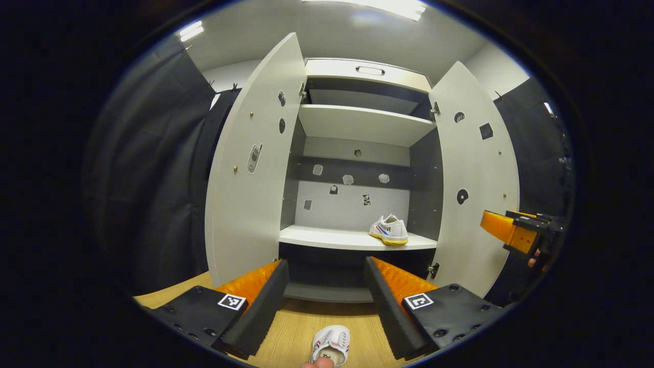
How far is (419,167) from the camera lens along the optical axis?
58.1cm

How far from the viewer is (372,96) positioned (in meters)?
0.580

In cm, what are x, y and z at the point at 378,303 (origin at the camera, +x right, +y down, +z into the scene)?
(3.6, 9.2, 8.3)

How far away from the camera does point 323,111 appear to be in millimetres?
512

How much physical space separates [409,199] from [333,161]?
38.8 cm

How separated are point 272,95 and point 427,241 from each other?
0.591 m

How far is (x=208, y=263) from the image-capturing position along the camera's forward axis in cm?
14.2

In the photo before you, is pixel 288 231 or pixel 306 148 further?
pixel 306 148

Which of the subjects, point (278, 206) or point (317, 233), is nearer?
point (278, 206)

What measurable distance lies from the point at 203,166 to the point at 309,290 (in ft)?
3.249

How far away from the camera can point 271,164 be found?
32.3 cm

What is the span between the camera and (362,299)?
0.376 m

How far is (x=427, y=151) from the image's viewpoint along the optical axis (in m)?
0.519

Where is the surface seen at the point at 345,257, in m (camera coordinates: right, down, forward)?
(0.080, 0.344, 0.645)

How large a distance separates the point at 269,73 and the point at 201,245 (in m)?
1.084

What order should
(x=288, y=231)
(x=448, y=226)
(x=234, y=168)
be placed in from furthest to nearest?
(x=288, y=231) > (x=448, y=226) > (x=234, y=168)

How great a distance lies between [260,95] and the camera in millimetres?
215

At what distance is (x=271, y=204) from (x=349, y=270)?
0.497 m

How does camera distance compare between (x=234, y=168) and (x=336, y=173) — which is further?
(x=336, y=173)

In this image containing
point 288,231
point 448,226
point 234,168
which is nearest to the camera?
point 234,168

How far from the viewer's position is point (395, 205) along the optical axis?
26.40 inches

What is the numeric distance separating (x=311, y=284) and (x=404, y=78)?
939 millimetres

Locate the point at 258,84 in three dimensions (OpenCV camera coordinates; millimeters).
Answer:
(-108, -188, 196)
